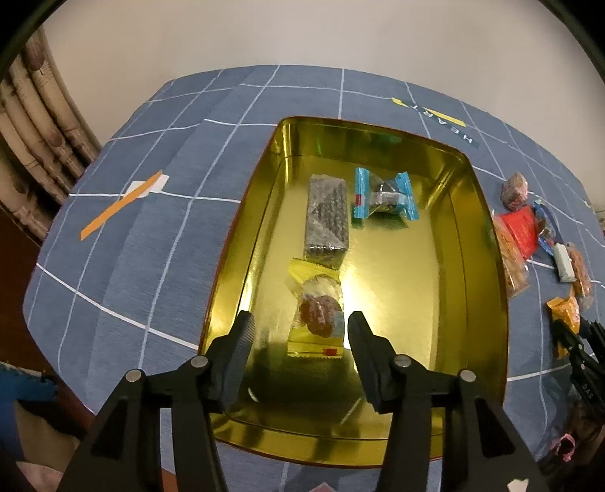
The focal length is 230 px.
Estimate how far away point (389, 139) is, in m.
0.18
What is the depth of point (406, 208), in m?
0.17
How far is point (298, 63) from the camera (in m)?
0.34
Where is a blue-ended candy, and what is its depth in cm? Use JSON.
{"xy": [384, 194], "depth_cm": 16.8}
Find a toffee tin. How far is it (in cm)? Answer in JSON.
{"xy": [488, 242], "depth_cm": 13.0}
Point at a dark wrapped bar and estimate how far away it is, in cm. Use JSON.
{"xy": [326, 214], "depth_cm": 14.5}
